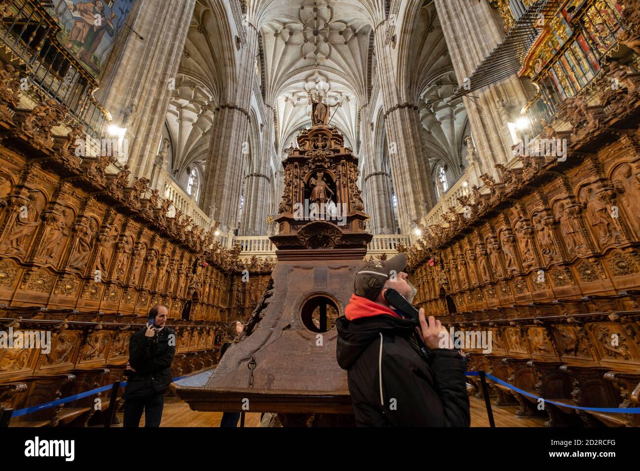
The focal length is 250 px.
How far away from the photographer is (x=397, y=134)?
54.5 feet

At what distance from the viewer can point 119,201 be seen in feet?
19.4

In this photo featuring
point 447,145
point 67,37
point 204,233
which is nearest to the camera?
point 67,37

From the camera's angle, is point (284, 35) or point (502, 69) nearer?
point (502, 69)

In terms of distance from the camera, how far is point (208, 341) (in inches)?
403

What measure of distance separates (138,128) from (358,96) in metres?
27.6

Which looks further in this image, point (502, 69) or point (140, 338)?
point (502, 69)

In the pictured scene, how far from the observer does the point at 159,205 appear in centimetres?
872

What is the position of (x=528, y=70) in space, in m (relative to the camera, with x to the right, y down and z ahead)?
(5.89, -4.66, 7.10)

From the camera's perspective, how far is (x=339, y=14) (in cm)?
2694

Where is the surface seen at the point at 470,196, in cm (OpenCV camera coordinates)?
(502, -128, 834)

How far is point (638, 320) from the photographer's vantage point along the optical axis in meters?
3.53

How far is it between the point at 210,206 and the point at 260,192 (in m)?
10.4

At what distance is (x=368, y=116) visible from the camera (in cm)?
2714

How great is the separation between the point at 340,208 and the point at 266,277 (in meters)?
10.0

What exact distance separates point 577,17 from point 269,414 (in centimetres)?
1082

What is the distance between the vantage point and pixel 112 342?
541 centimetres

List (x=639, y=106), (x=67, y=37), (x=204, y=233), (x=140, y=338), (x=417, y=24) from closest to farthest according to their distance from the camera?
(x=140, y=338)
(x=639, y=106)
(x=67, y=37)
(x=204, y=233)
(x=417, y=24)

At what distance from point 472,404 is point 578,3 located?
30.8 ft

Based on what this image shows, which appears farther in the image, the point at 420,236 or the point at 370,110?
the point at 370,110

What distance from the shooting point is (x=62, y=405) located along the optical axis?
4141 millimetres

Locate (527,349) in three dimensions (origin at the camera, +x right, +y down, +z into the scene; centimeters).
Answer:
(423, 232, 512)

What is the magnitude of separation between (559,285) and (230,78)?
19.7 meters
